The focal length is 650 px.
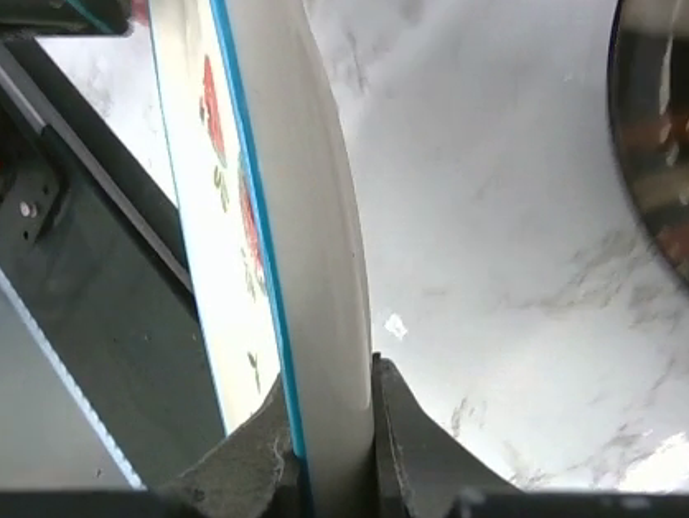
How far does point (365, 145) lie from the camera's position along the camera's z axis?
0.313 metres

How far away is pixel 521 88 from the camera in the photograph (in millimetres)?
270

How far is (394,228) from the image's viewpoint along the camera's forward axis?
12.05 inches

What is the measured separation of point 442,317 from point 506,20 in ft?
0.429

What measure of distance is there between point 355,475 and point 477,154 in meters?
0.212

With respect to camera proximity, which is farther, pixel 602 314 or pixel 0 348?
pixel 0 348

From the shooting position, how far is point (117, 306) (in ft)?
1.367

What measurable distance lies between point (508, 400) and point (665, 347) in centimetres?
6.8

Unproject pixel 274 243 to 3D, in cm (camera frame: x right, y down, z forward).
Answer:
(-0.9, -0.2, 8.5)

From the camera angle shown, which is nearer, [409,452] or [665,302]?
[409,452]

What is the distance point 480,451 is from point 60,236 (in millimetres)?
320

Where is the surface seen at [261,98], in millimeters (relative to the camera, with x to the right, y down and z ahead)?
(-11, -21, 85)

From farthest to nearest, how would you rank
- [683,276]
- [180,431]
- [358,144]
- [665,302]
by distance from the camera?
1. [180,431]
2. [358,144]
3. [665,302]
4. [683,276]

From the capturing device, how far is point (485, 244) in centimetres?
28.1

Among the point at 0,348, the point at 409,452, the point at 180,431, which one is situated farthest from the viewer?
the point at 0,348

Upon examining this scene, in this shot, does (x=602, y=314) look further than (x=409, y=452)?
Yes

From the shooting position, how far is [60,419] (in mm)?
456

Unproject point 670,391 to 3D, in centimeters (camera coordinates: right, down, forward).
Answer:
(12.5, 5.1, 24.3)

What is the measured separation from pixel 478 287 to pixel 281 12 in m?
0.211

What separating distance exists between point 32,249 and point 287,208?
1.431ft

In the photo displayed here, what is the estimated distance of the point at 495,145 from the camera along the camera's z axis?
27.7cm

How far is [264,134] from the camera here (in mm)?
85

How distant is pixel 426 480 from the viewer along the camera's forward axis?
0.079 m
